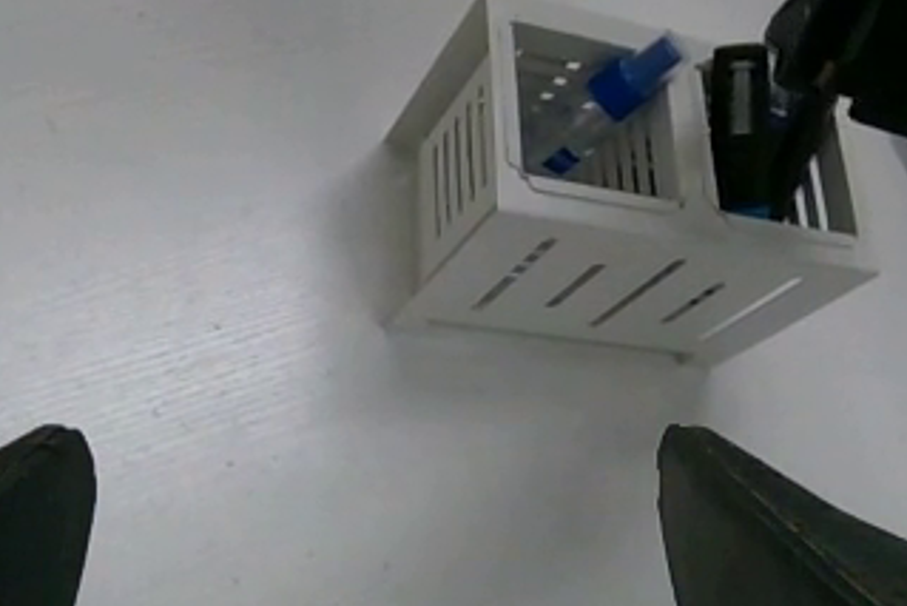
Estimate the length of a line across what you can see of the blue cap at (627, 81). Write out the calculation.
True size ≈ 4.0 cm
Endpoints: (600, 106), (672, 42)
Size in the image = √((672 - 600)² + (106 - 42)²) = 96 px
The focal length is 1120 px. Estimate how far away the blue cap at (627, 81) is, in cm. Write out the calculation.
Distance = focal length · true size / size in the image = 1120 · 4.0 / 96 = 46.7 cm
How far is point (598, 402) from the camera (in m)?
0.567
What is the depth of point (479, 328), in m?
0.552
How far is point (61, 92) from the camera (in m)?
0.520
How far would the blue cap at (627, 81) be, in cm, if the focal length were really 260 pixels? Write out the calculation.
Distance = focal length · true size / size in the image = 260 · 4.0 / 96 = 10.8 cm
